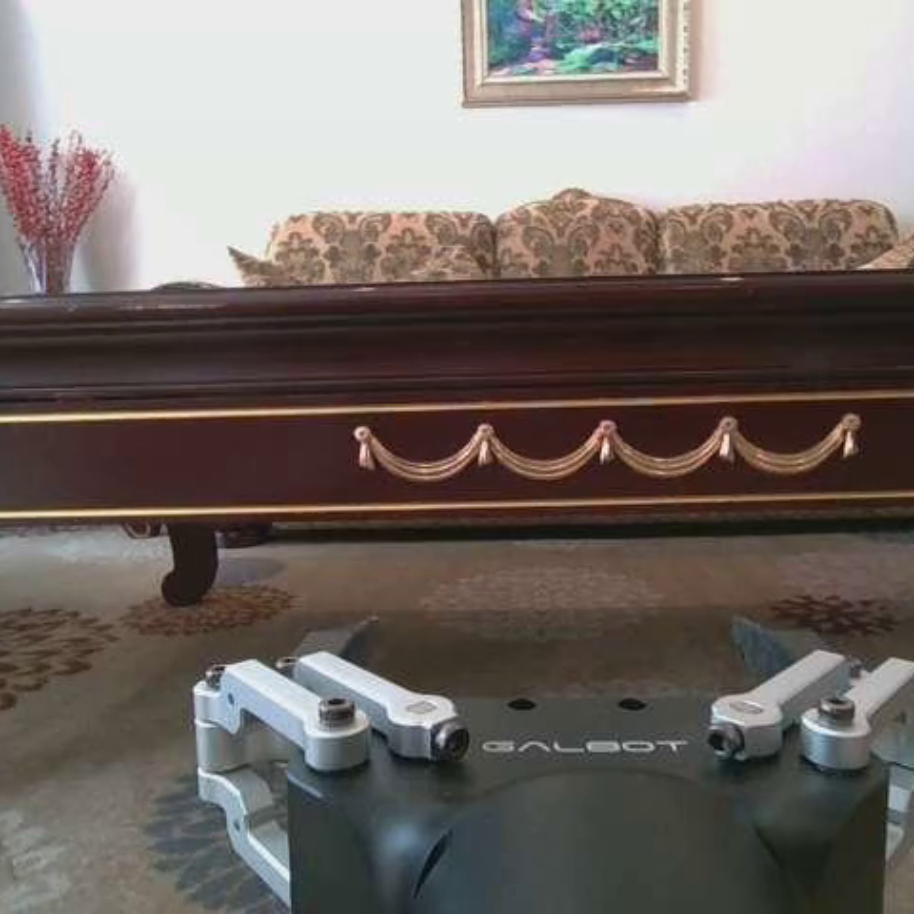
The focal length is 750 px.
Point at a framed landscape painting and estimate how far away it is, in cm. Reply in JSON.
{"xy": [534, 52], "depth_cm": 257.4}
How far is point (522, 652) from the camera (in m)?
1.14
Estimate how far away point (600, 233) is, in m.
2.38
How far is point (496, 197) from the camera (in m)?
2.65
